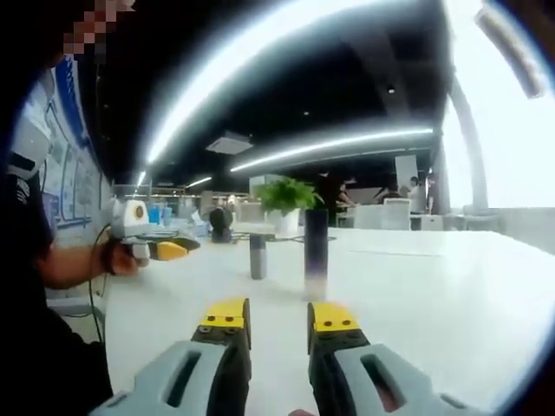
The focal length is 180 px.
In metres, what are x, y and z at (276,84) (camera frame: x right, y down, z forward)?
(-0.151, -1.890, 2.210)

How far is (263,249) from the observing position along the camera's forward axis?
1.030 ft

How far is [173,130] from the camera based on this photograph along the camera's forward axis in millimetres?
2927

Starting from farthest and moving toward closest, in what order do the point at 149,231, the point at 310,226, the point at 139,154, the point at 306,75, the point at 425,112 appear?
the point at 139,154
the point at 425,112
the point at 306,75
the point at 149,231
the point at 310,226

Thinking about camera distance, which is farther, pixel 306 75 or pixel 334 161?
pixel 334 161

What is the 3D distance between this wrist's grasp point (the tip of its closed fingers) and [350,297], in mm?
143

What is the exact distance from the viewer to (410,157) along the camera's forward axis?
13.207 ft

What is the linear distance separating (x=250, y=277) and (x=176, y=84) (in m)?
2.853

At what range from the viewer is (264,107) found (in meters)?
2.795

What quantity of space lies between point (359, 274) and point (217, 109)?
3.298 m

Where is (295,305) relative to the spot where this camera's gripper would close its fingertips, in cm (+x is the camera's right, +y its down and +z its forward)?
(0.0, 6.4, 9.0)

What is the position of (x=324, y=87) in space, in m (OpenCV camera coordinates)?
(0.575, -1.904, 2.252)

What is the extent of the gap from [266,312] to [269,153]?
474.8cm

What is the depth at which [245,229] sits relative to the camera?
3.946 ft

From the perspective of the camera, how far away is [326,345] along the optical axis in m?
0.060

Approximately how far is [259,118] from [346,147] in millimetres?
2285

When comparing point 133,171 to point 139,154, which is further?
point 133,171

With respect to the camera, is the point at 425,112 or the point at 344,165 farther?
the point at 344,165

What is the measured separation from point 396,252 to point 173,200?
5549mm

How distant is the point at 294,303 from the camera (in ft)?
0.730

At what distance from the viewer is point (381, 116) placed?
9.336 feet

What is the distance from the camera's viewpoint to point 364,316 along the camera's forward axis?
0.575ft

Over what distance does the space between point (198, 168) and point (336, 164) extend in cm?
410.2

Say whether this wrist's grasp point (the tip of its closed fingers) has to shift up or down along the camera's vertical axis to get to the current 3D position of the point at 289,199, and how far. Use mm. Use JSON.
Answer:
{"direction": "up", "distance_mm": 128}

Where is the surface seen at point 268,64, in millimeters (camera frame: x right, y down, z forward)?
(-234, -1922, 1788)

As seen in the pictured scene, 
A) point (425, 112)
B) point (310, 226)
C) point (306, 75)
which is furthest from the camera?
point (425, 112)

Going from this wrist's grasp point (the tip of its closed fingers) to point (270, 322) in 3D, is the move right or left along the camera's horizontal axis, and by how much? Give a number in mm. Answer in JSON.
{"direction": "left", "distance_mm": 29}
